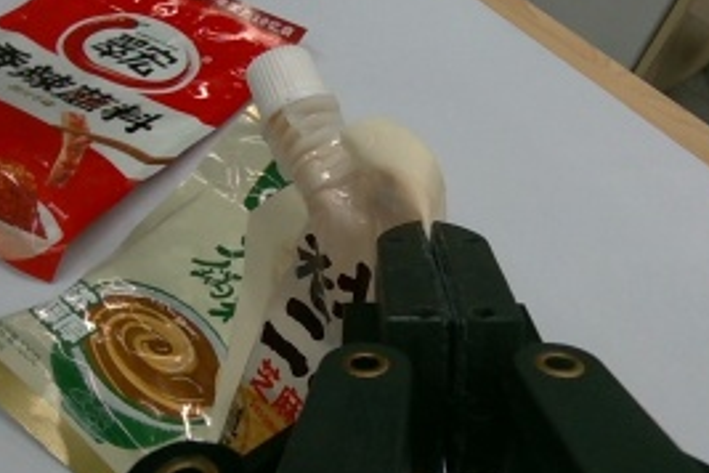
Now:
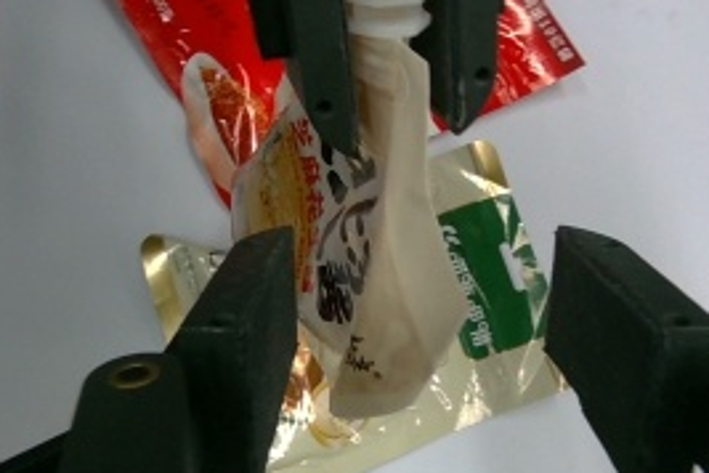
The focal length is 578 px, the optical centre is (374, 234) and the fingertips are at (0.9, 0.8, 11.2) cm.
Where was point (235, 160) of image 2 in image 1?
[26, 228]
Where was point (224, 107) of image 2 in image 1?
out of view
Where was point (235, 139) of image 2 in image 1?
[7, 207]
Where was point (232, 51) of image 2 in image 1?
out of view
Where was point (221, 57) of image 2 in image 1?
out of view
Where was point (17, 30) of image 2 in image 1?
out of view
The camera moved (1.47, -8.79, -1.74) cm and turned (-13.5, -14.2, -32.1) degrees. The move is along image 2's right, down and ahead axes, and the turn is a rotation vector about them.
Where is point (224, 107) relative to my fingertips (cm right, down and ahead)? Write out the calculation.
In image 1: out of view, so can't triangulate
Depth by eye ≈ 27.4 cm
Right of the camera = (x - centre x) · depth / focal length = (224 - 374) · 27.4 / 578 = -7.1 cm
Down from the camera = (y - centre y) · depth / focal length = (107 - 234) · 27.4 / 578 = -6.0 cm
Offset = (right, down, depth) - fingertips = (-7.1, -6.0, 27.4) - (0.9, 0.8, 11.2) = (-8.0, -6.8, 16.2) cm
Would the fingertips close on that exact spot? no
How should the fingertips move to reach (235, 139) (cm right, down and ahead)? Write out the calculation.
In image 1: (7, 207)
Lens distortion: small
Without the rotation = (7, 207) rotated by (13.5, 14.2, 32.1) degrees = (261, -67)
Parallax in y = -67 - 139 = -206 px
Pixels from centre = -67 - 234 = -301 px
Depth = (focal length · move down - pixels from centre · move ahead) / parallax = (578 · (-8.79) - (-301) · (-1.74)) / (-206) = (-5080.62 - 523.74) / (-206) = -5604.36 / (-206) = 27.2 cm
Right of the camera = (x - centre x) · depth / focal length = (235 - 374) · 27.2 / 578 = -6.5 cm
Down from the camera = (y - centre y) · depth / focal length = (139 - 234) · 27.2 / 578 = -4.5 cm
Offset = (right, down, depth) - fingertips = (-6.5, -4.5, 27.2) - (0.9, 0.8, 11.2) = (-7.4, -5.3, 16.0) cm
Would the fingertips close on that exact spot? no
